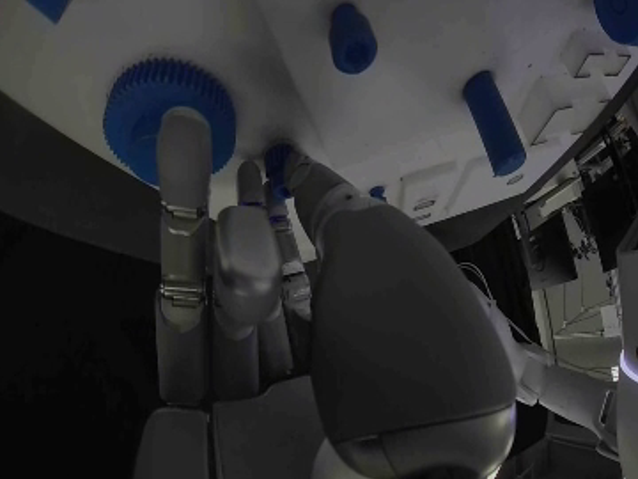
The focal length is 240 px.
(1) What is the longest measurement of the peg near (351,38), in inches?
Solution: Roughly 0.8in.
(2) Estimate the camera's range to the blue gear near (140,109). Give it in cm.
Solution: Roughly 6.9cm.
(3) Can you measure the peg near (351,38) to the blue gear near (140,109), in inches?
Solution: Roughly 3.1in.
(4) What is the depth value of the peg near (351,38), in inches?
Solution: Roughly 2.2in.
